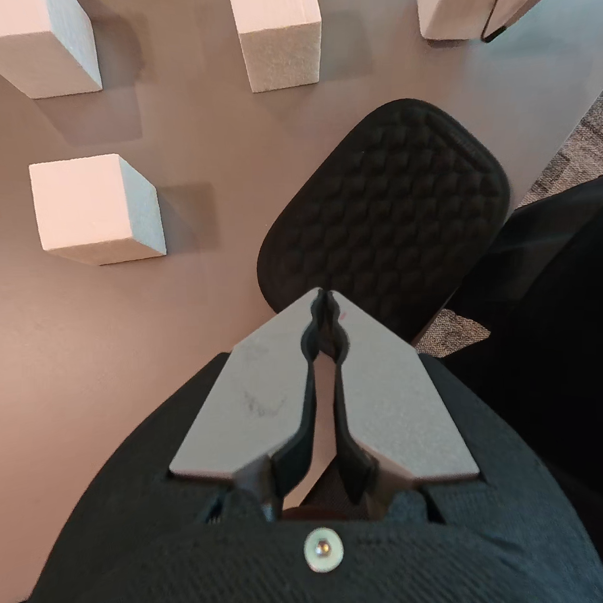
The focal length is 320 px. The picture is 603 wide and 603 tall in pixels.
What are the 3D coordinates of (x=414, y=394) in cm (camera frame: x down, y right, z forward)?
(2.4, 2.9, 7.8)

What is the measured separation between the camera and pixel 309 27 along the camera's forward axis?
0.203m

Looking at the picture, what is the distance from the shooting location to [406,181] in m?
0.223

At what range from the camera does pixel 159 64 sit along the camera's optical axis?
253 mm

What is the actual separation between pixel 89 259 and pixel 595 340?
30.1 centimetres

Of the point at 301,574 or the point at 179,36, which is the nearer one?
the point at 301,574

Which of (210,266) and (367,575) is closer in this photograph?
(367,575)

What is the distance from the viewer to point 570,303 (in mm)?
185

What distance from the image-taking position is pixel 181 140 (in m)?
0.248

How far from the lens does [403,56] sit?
0.249 meters

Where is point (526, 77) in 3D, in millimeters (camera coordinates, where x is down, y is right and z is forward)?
(-167, 171, 246)

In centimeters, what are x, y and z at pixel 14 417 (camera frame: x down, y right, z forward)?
(8.3, -19.6, 23.5)

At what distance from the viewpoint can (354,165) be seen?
0.737 ft

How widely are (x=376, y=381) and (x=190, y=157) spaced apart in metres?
0.226

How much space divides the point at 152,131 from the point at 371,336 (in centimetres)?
23.4

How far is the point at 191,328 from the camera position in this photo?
238mm

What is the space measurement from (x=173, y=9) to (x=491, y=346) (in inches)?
13.21

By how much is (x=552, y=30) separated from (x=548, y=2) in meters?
0.022

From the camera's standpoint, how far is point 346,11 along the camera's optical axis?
0.829 feet

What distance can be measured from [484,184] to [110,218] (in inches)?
9.32

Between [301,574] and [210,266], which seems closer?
[301,574]
